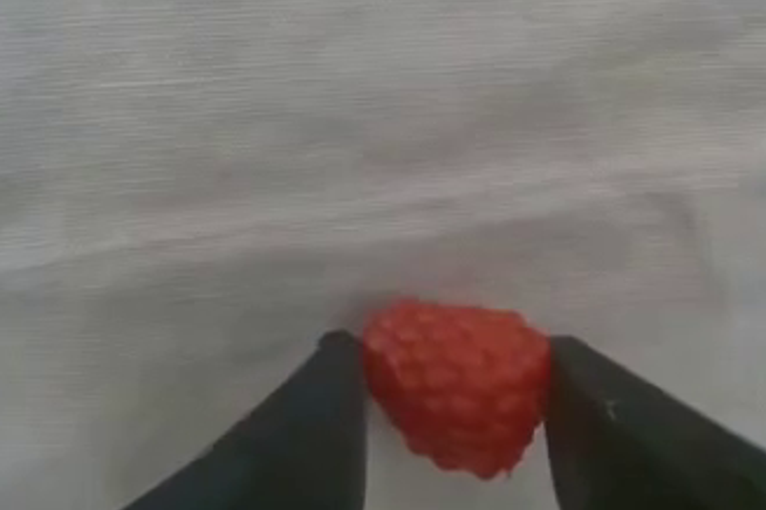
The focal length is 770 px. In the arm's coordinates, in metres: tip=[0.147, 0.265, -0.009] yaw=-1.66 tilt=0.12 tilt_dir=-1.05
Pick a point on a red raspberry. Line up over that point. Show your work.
Red raspberry: pixel (460, 380)
Going straight down, the gripper lands at: (472, 373)
Offset right in the image: about -0.005 m
Offset up in the image: about 0.006 m
Image right, in the arm's axes = (cos(yaw), sin(yaw)) = (cos(-1.66), sin(-1.66)) = (-0.089, -0.996)
Image up, in the arm's axes = (-sin(yaw), cos(yaw)) = (0.996, -0.089)
Move = offset right * image right + offset up * image up = -0.005 * (-0.089, -0.996) + 0.006 * (0.996, -0.089) = (0.006, 0.004) m
Goal = tip + move = (0.147, 0.265) + (0.006, 0.004) = (0.153, 0.269) m
Distance to move = sqrt(0.006^2 + 0.004^2) = 0.007 m
Lined up before the move (within 0.02 m)? 0.007 < 0.02, so yes
